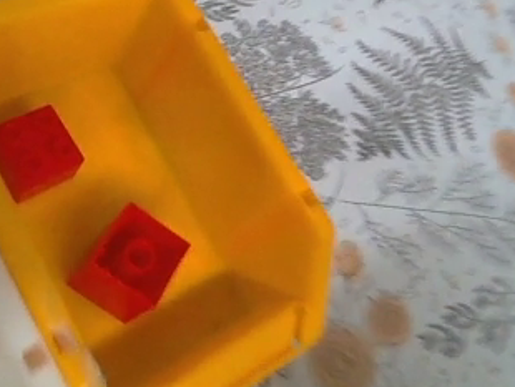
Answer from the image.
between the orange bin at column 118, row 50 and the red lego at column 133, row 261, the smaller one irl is the red lego.
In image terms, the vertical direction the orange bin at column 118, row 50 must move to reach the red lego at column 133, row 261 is down.
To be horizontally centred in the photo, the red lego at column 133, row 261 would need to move right.
